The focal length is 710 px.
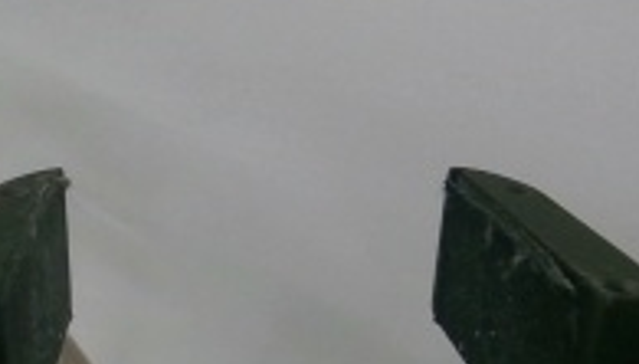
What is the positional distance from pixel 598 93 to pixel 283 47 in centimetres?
10.7

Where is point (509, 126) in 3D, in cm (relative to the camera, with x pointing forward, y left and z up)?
(24.0, -5.9, 1.8)

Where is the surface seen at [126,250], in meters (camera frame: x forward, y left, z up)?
(0.214, 0.060, -0.021)

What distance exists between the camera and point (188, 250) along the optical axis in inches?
8.39

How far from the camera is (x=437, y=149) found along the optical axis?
235 millimetres

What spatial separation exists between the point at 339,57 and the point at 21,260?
0.659ft

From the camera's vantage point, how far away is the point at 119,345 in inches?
7.61

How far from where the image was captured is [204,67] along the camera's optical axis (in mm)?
264

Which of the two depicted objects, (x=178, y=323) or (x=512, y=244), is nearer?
(x=512, y=244)

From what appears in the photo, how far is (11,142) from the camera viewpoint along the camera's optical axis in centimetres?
24.5

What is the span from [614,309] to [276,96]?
187 millimetres

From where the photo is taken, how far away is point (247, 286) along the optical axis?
204 millimetres

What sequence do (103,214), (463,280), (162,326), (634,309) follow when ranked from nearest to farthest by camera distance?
(634,309), (463,280), (162,326), (103,214)

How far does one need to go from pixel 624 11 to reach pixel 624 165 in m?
0.07

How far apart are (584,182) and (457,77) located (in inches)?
2.20

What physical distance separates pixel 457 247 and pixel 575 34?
18.9cm

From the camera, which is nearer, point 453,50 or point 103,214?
point 103,214

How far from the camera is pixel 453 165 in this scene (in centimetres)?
23.1

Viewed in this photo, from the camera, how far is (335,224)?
8.56 inches

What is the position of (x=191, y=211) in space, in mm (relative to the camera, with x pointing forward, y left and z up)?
(222, 41, -9)

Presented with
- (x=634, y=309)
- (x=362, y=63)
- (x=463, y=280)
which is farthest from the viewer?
(x=362, y=63)

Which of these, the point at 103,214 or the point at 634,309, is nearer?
the point at 634,309

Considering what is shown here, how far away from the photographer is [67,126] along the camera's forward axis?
0.813 feet
